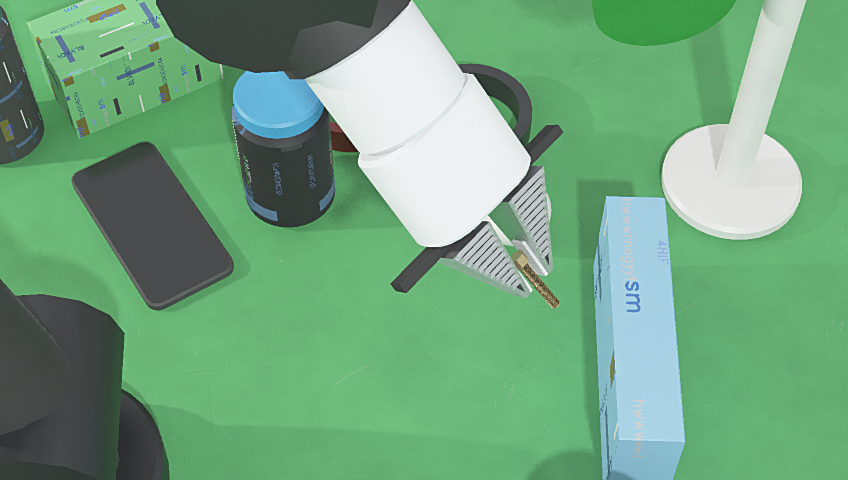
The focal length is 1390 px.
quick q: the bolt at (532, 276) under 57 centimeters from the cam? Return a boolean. false
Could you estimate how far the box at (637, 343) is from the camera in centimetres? 89.2 centimeters
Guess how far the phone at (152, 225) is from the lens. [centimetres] 104.4 centimeters
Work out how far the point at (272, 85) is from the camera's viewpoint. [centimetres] 97.5 centimeters
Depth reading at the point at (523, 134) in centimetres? 107.5 centimeters
